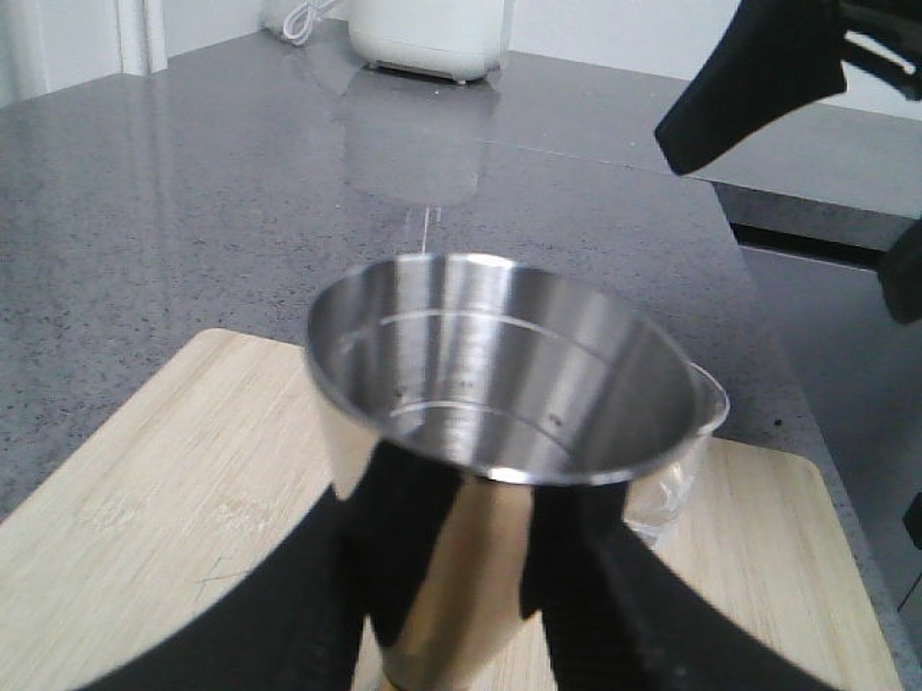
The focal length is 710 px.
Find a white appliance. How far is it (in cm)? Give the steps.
Location: (453, 39)
Edges: (352, 41), (507, 41)
Apparent span = 507 - 352 = 155 px
Actual span: about 20.0 cm
Distance from the camera = focal length * actual span / apparent span = 710 * 20.0 / 155 = 91.6 cm
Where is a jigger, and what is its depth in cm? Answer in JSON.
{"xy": [481, 380], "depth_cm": 10.7}
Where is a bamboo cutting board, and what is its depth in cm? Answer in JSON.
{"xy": [177, 497], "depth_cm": 24.0}
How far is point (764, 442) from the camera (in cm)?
34.1
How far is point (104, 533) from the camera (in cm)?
22.3
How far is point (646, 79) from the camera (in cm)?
116.3
